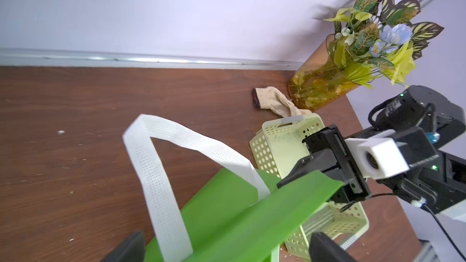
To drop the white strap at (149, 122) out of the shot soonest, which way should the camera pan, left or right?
right
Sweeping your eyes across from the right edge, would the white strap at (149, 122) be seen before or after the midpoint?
after
